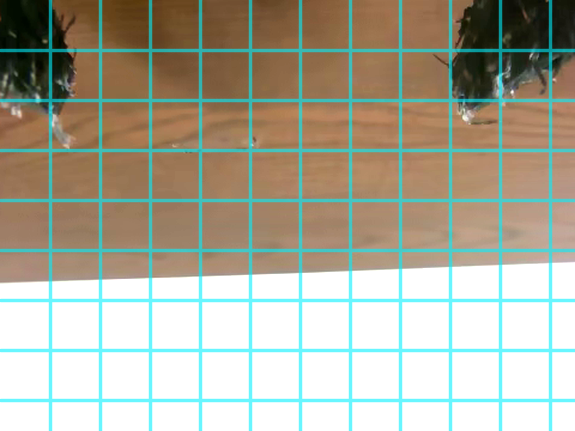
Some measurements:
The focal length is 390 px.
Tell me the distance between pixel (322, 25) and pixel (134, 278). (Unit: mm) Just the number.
496
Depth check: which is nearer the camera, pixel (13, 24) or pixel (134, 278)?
pixel (13, 24)
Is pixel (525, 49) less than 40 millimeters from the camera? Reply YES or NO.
NO
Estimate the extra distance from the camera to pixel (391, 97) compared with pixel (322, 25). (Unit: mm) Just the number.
57
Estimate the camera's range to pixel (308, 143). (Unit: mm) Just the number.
363
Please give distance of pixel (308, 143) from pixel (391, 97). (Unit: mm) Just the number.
83
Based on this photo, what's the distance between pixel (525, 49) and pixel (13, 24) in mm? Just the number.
95
